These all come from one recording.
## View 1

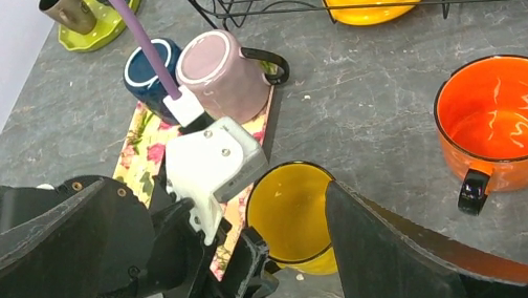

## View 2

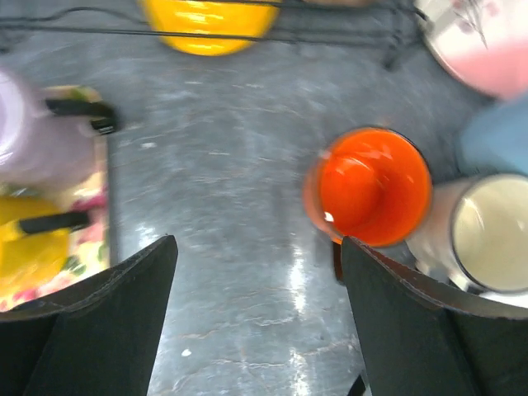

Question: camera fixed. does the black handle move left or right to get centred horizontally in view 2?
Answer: Right

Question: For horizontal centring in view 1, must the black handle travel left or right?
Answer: Left

